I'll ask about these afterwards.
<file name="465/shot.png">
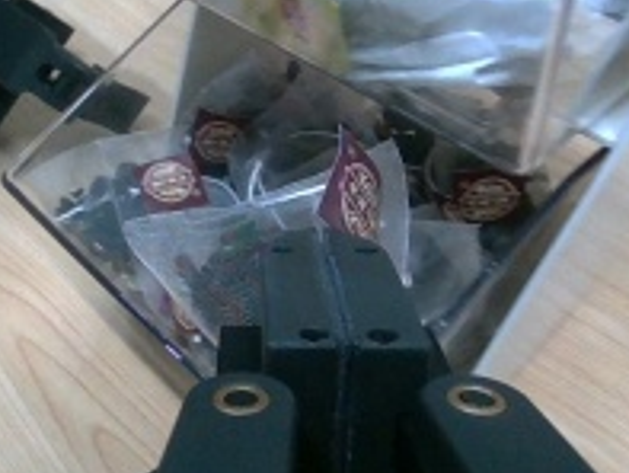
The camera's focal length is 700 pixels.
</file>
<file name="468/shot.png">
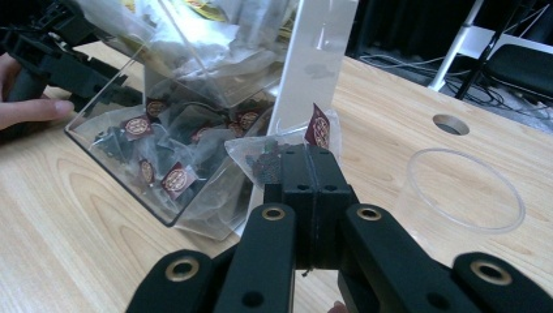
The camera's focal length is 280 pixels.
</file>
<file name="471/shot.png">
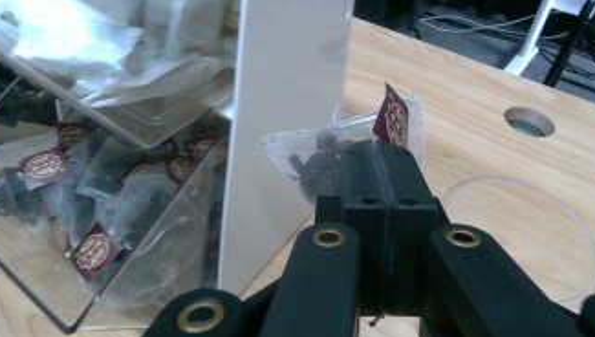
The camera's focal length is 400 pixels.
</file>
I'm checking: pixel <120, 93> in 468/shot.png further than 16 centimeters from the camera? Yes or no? yes
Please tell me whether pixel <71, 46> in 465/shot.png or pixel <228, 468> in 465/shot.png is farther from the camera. pixel <71, 46> in 465/shot.png
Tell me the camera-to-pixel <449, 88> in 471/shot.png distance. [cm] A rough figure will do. 42
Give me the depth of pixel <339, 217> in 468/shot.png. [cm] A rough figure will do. 8
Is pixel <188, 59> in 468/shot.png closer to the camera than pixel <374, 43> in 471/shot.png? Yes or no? yes
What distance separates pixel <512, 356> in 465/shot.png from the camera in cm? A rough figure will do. 24
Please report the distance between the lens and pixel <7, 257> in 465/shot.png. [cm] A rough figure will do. 28
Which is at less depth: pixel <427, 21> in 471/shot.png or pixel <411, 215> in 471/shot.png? pixel <411, 215> in 471/shot.png
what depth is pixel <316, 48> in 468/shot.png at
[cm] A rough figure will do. 19
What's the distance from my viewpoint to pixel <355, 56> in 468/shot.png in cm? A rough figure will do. 172
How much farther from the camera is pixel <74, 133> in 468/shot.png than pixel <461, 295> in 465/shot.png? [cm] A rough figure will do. 5
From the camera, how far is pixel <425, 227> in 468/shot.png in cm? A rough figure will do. 18
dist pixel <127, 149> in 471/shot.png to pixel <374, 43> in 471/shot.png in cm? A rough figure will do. 37
